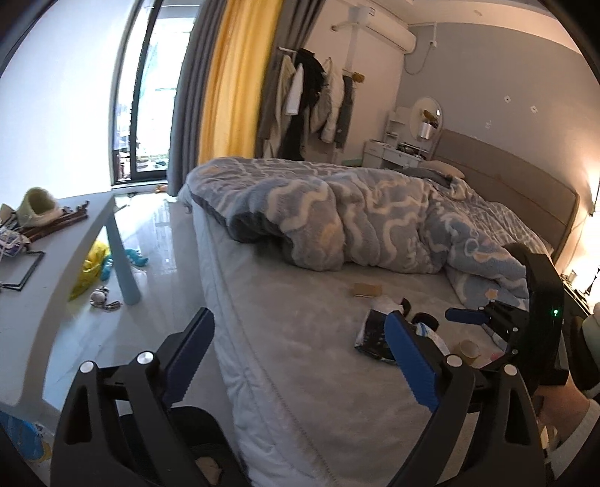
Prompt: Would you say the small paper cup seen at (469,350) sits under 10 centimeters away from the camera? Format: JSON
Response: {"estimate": false}

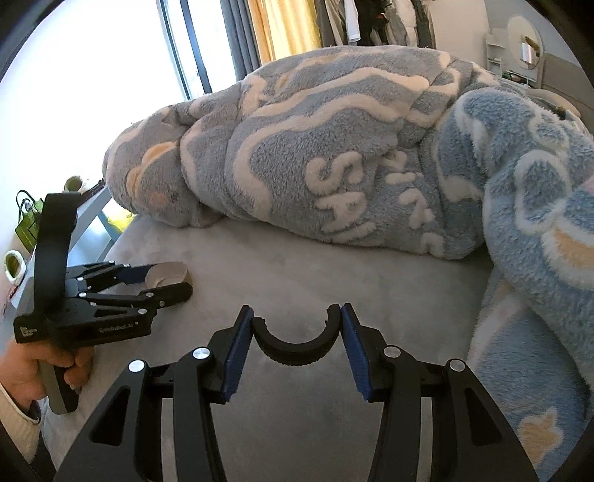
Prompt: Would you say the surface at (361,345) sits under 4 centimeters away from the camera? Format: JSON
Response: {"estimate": false}

